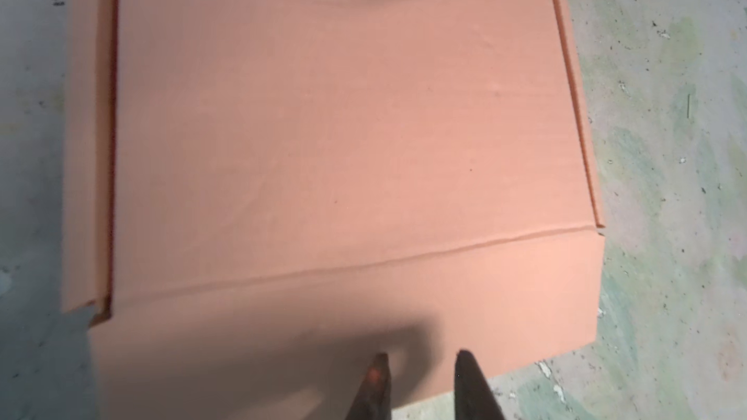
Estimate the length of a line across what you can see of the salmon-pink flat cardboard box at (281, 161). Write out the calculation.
Real size ≈ 15.3 cm
Edge pixels: (65, 156), (595, 169)
Size in pixels = √((595 - 65)² + (169 - 156)²) = 530 px
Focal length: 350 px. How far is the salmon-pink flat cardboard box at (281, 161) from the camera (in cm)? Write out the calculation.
Distance = focal length × real size / size in pixels = 350 × 15.3 / 530 = 10.1 cm
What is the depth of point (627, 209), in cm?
19.6
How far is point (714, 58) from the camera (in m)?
0.253
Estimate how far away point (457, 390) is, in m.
0.087
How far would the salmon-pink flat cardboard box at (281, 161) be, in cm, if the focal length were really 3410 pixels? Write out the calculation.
Distance = focal length × real size / size in pixels = 3410 × 15.3 / 530 = 98.4 cm
